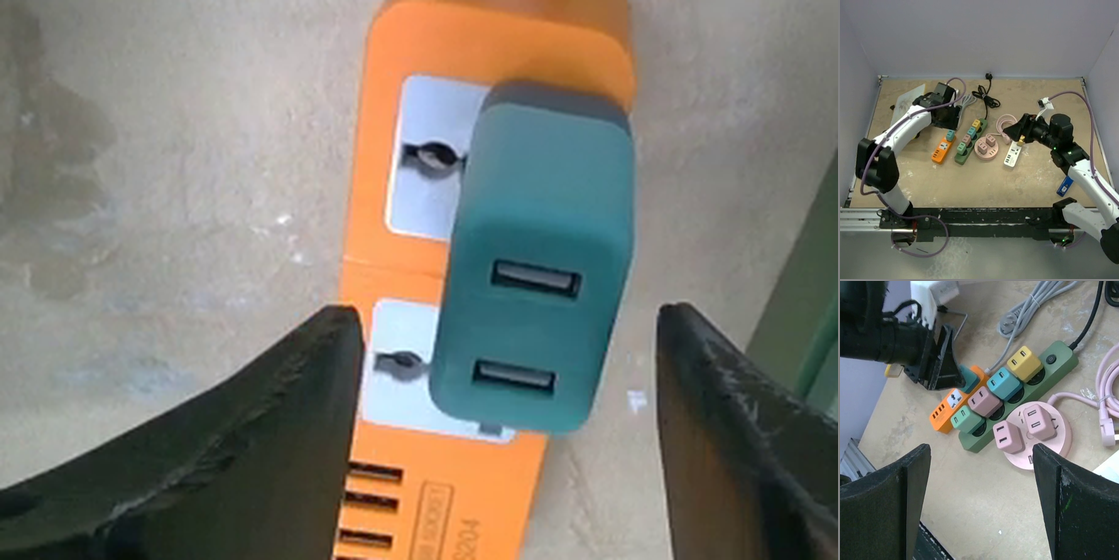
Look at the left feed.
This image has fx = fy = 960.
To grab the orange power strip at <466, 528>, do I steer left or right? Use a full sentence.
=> The orange power strip at <466, 528> is positioned to the gripper's left.
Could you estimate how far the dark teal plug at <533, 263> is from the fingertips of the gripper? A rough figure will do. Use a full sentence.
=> Measured at the fingertips, my distance to the dark teal plug at <533, 263> is 2 centimeters.
